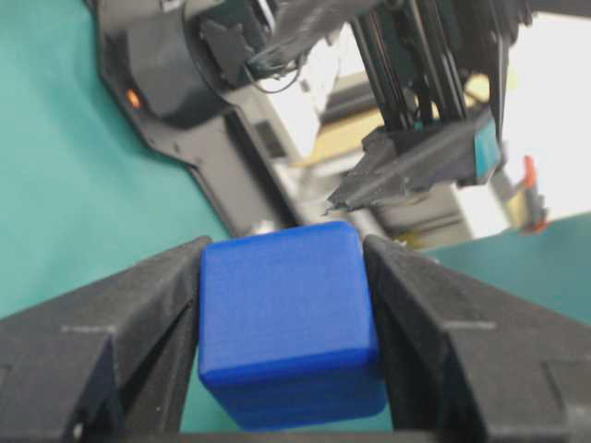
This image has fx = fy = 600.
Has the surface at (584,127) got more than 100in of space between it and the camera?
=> No
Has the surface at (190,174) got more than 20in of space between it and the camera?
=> Yes
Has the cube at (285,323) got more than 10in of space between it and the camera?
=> No
